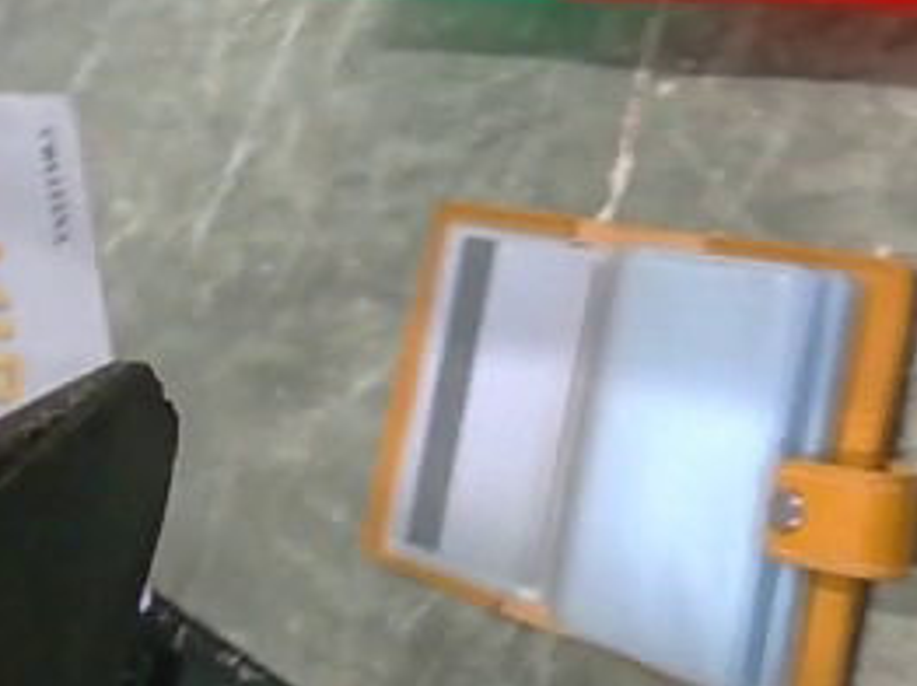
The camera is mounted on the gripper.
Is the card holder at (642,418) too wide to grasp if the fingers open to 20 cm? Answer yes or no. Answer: No.
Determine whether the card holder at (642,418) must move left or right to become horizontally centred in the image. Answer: left
